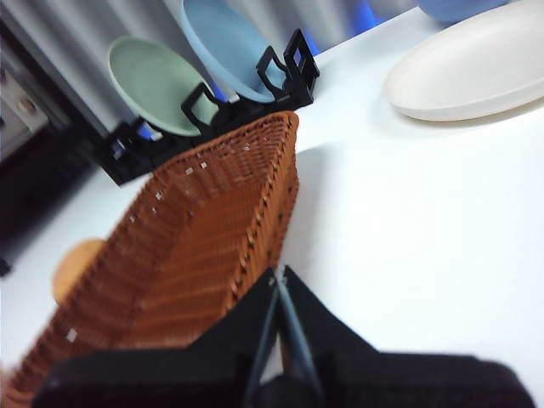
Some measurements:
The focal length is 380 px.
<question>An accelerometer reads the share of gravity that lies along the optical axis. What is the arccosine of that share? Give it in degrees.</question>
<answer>60</answer>
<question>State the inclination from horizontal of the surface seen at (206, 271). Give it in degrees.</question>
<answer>1</answer>
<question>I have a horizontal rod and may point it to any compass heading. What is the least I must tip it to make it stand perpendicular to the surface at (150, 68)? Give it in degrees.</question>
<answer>12</answer>
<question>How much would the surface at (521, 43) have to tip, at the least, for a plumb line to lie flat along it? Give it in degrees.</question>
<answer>87</answer>
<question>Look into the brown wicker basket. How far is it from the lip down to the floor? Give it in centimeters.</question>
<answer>6</answer>
